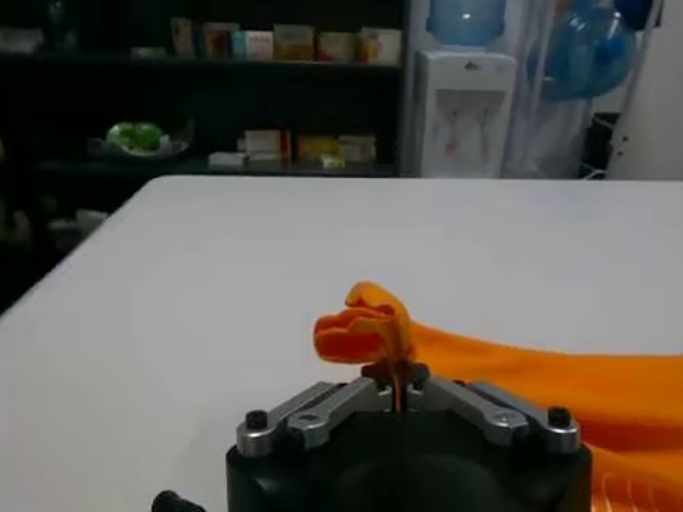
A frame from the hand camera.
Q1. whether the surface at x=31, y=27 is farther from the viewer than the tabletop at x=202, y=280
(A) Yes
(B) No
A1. A

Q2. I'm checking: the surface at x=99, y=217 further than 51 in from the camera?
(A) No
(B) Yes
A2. B

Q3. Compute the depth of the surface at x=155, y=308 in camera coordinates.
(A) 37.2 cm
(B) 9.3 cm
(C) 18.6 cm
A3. A

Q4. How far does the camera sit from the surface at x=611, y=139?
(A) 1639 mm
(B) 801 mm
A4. A

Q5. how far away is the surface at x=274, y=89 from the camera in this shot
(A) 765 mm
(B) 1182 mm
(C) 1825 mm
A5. C

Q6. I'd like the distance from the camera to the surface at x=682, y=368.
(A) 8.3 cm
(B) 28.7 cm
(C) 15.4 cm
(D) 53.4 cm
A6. B

